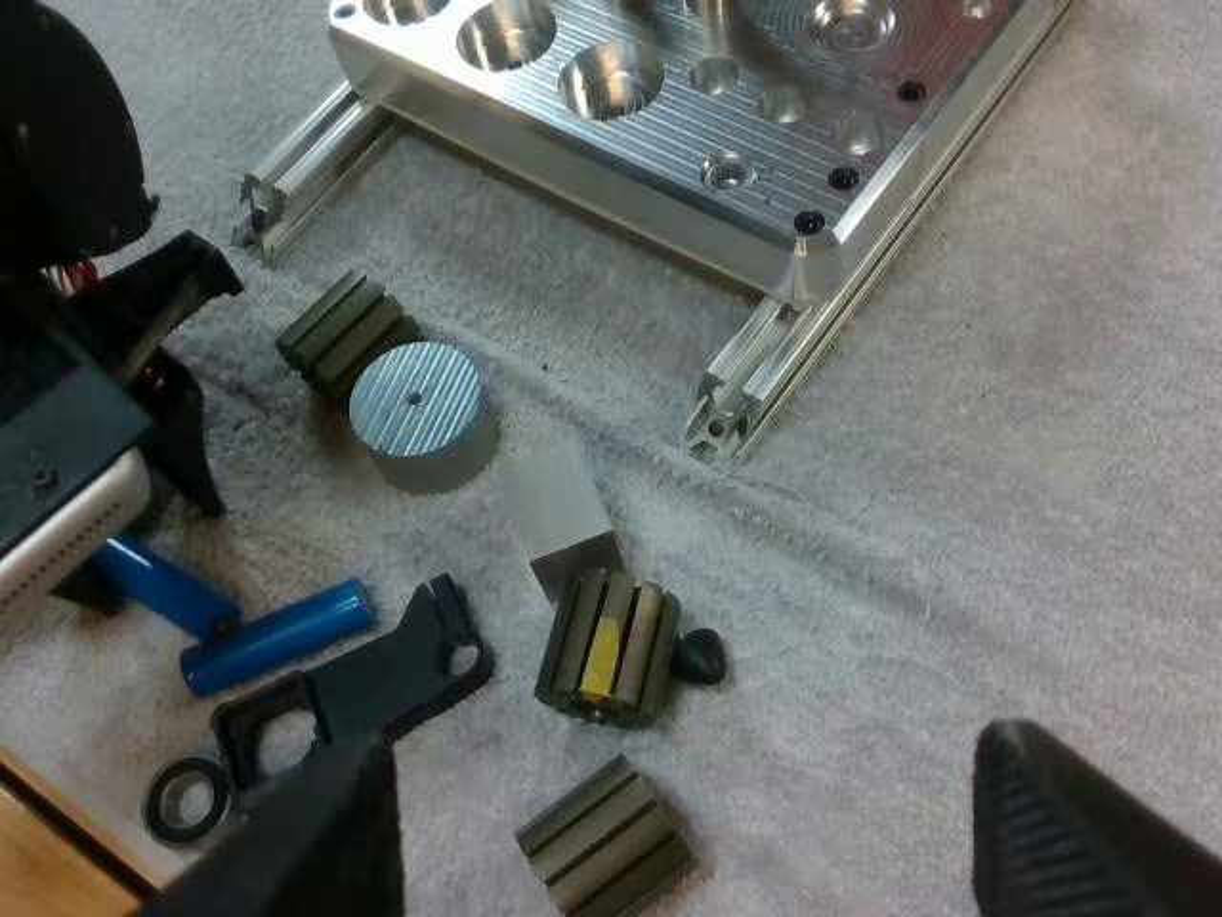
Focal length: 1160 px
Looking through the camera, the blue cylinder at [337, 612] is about 405 millimeters away.
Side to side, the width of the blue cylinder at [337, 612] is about 17 millimeters.
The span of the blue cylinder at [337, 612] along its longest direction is 66 millimeters.
